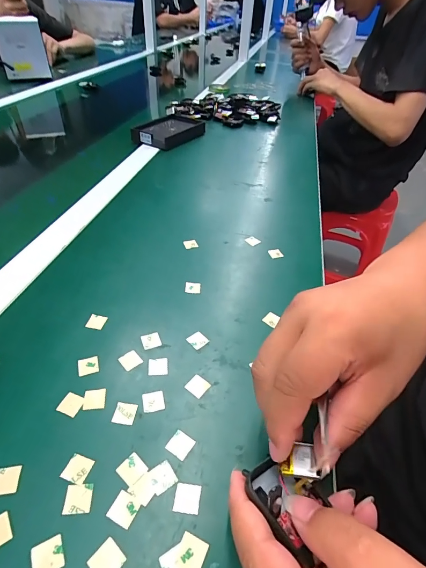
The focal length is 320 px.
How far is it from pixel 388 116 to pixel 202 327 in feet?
2.652

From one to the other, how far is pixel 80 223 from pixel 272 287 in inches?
10.14

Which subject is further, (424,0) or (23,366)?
(424,0)

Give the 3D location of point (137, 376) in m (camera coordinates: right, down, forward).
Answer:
(-0.061, 0.074, 0.259)

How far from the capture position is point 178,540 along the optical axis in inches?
7.26

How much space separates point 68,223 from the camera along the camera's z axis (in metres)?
0.409

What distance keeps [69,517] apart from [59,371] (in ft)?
0.339

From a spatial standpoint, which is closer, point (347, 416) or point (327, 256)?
point (347, 416)

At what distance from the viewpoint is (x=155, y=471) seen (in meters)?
0.209

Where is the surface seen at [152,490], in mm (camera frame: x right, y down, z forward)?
(-38, 129, 201)

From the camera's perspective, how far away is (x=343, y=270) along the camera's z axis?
1.607 metres

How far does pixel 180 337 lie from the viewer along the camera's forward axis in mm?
291

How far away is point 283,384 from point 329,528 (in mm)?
63

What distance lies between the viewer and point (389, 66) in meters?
0.889

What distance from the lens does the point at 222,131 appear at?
0.726m

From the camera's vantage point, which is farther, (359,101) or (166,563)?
(359,101)

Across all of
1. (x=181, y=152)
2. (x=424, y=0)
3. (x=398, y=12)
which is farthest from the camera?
(x=398, y=12)

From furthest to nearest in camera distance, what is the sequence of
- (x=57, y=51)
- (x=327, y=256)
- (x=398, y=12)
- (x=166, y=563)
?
1. (x=327, y=256)
2. (x=57, y=51)
3. (x=398, y=12)
4. (x=166, y=563)

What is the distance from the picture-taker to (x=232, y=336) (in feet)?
0.970

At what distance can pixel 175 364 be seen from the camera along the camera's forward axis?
270 mm

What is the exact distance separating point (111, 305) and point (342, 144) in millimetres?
971

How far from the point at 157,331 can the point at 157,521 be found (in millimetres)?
143

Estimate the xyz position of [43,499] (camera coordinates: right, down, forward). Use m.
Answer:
(-0.103, 0.130, 0.195)
